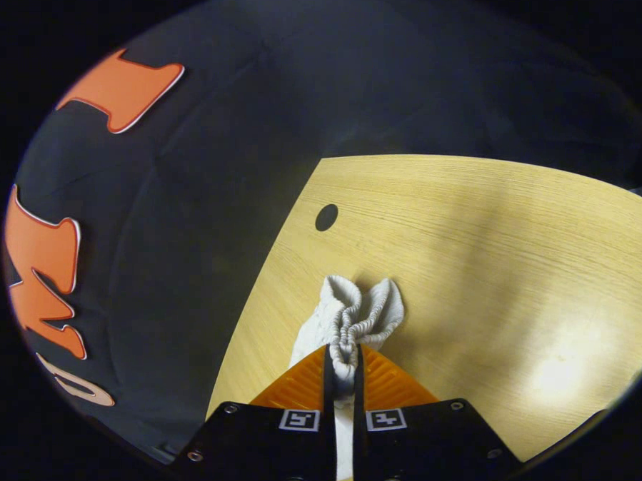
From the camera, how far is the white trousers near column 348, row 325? 16.1 cm
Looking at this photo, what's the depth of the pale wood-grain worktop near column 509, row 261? 15.3 cm
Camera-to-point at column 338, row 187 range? 40.3 cm
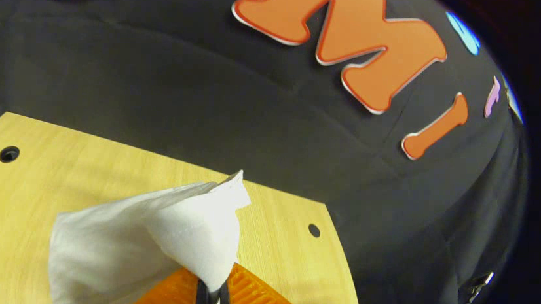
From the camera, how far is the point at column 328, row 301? 46.6 cm
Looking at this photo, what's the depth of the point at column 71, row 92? 28.6 cm
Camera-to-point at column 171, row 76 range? 32.9 cm
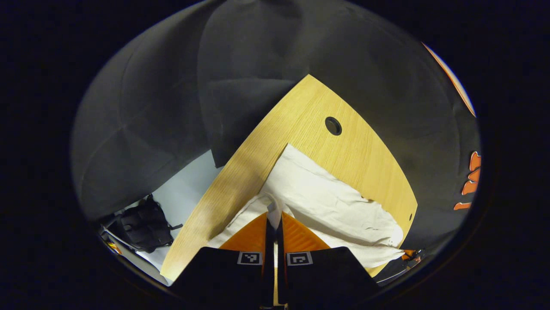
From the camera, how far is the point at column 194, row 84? 30.0 cm
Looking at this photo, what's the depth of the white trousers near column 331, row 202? 28.9 cm
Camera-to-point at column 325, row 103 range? 38.4 cm
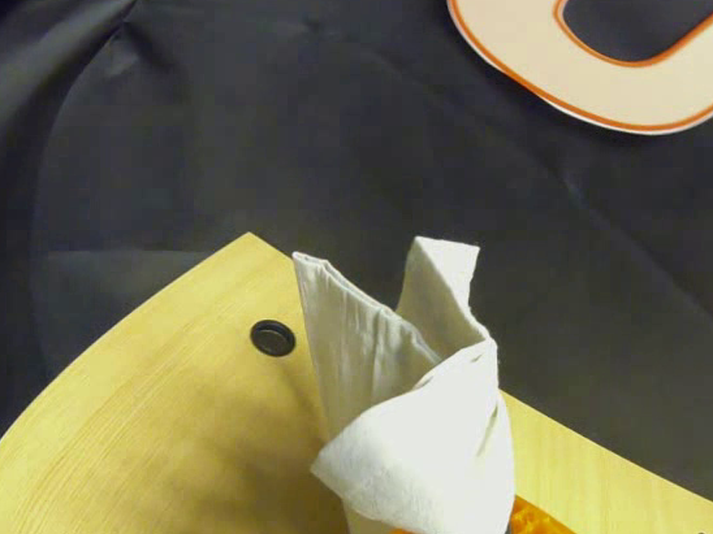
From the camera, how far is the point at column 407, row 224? 50.5 cm
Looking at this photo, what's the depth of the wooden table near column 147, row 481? 31.7 cm
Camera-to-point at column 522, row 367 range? 54.3 cm
